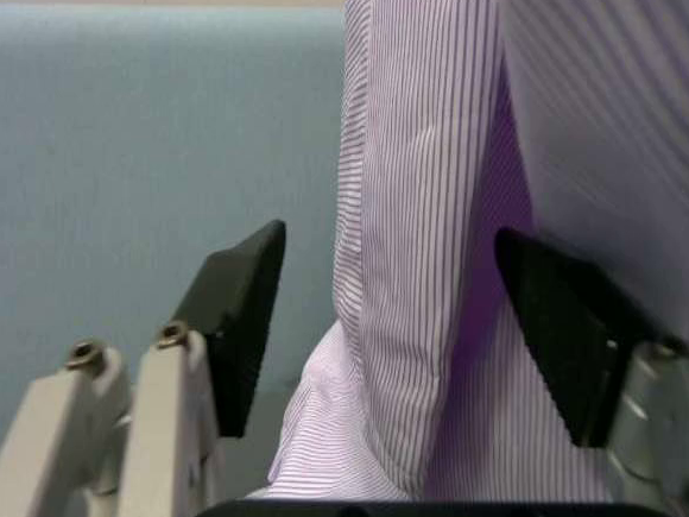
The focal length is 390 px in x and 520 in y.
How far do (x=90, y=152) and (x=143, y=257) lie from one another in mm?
102

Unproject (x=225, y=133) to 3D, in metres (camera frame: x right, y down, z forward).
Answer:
(-0.146, -0.115, 0.476)

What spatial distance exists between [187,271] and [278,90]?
0.206 m

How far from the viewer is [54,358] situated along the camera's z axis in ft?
1.488

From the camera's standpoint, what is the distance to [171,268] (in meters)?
0.481

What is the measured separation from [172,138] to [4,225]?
0.598 ft

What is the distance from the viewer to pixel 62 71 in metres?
0.412

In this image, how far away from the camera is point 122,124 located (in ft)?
1.436

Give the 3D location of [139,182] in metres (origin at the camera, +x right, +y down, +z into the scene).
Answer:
(-0.238, -0.066, 0.453)

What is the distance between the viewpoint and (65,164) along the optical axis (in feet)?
1.394

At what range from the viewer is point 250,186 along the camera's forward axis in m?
0.496

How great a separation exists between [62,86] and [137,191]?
10.6 cm

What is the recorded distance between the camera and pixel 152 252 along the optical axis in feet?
1.543

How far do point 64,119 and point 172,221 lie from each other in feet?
0.436

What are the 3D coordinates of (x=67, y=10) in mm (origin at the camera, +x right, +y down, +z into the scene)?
(-296, -199, 415)

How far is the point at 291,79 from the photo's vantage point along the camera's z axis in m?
0.489

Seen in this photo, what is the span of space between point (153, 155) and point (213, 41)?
0.123m

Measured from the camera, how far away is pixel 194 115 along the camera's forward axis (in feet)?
1.512
